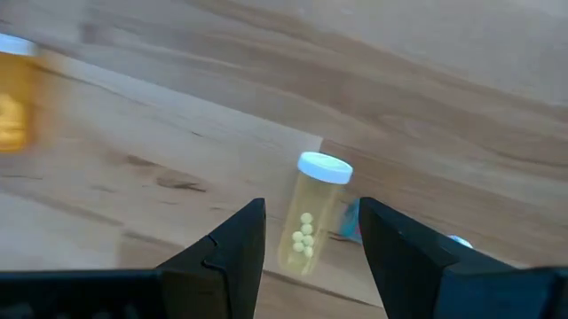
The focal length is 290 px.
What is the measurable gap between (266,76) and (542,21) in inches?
5.27

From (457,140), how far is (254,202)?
0.11 meters

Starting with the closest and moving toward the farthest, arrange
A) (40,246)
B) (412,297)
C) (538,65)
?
(412,297) < (538,65) < (40,246)

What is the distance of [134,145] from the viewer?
0.17 metres

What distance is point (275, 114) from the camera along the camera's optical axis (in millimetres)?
154

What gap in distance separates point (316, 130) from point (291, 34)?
5.1 centimetres

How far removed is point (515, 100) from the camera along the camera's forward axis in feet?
0.47

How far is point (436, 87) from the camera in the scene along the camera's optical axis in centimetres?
14.4

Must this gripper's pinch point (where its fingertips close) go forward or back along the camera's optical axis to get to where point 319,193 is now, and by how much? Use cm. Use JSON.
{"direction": "forward", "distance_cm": 4.8}

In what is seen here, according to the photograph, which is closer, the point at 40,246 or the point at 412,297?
the point at 412,297

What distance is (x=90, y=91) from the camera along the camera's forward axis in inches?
6.31

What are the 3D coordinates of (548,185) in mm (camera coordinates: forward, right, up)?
(150, 136, -14)

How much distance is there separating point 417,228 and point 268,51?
4.40 inches

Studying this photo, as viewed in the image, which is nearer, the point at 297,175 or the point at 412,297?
the point at 412,297

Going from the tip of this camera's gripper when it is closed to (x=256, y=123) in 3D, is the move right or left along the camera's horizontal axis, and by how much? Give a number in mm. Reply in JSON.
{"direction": "left", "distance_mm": 29}

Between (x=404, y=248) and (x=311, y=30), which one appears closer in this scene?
(x=404, y=248)

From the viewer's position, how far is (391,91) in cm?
14.6

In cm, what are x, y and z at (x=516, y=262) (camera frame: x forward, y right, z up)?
(16.0, 12.8, -5.9)

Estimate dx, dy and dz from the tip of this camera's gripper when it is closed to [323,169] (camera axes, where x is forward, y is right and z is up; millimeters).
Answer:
(38, 7, 13)

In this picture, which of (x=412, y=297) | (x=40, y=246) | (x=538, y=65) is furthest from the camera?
(x=40, y=246)

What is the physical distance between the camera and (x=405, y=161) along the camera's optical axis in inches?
6.05

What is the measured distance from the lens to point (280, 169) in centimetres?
16.1

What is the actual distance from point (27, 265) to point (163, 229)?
10.3 cm

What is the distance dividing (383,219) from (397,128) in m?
0.08

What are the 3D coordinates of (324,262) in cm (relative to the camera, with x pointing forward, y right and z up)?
(17.1, 2.0, -6.2)

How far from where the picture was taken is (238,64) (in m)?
0.15

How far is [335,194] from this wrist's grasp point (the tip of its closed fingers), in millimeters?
53
